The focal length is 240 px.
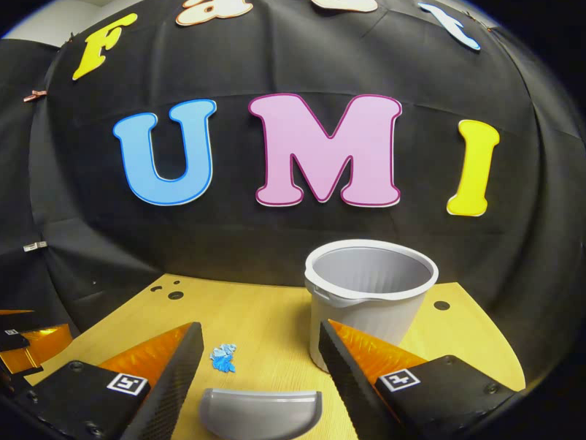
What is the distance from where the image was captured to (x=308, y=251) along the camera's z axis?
630 mm

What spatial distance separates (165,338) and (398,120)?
0.605m

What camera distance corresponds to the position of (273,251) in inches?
25.29

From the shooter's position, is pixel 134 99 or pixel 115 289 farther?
pixel 115 289

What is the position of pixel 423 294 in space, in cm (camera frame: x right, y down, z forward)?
(18.6, 11.3, 27.3)

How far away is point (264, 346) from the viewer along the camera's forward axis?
44.8 cm

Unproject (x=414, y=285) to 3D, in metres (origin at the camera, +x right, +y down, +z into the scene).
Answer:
(0.219, 0.126, 0.360)

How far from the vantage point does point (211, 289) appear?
71.1cm

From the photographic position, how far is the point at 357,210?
0.566 metres

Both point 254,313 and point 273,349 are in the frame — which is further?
point 254,313

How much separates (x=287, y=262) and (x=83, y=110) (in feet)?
3.131

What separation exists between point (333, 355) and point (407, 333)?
47.0 cm

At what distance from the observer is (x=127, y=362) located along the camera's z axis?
7.1 cm

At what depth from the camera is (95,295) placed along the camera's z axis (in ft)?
2.187

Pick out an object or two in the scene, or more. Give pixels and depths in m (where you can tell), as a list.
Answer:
- blue trash [223,358]: 0.394 m
- grey dustpan [260,416]
- garbage bin [371,295]: 0.261 m

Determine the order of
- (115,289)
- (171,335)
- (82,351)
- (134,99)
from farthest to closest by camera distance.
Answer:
(115,289) > (134,99) > (82,351) > (171,335)

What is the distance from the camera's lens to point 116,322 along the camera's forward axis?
0.460 metres

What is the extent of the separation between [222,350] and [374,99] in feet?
2.398
